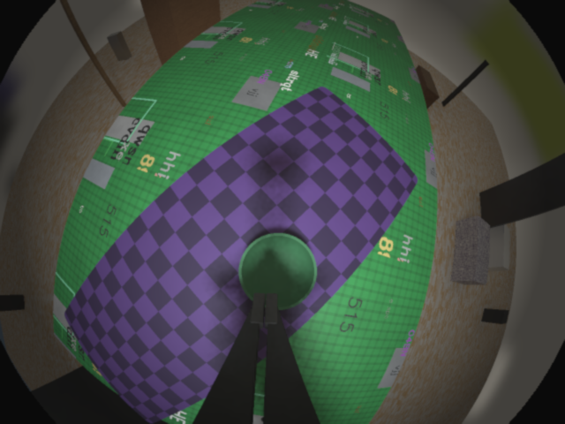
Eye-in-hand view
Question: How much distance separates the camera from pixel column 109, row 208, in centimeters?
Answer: I'd say 21.6 cm.

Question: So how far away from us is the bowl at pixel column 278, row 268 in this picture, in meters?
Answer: The depth is 0.228 m.

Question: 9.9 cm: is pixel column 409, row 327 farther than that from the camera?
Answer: Yes

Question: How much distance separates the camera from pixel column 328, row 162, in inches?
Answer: Around 10.9 in.

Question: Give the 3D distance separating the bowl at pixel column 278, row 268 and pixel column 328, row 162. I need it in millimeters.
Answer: I get 169 mm.

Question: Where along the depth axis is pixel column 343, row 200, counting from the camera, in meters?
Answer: It's about 0.264 m away.

